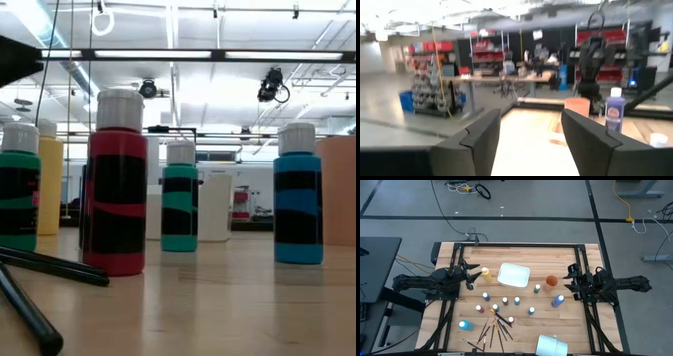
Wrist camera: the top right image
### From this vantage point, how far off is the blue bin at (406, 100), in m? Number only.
3.34

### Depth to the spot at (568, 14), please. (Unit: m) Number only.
4.53

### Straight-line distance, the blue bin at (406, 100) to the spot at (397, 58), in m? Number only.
2.60

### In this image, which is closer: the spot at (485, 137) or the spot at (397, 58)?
spot at (485, 137)

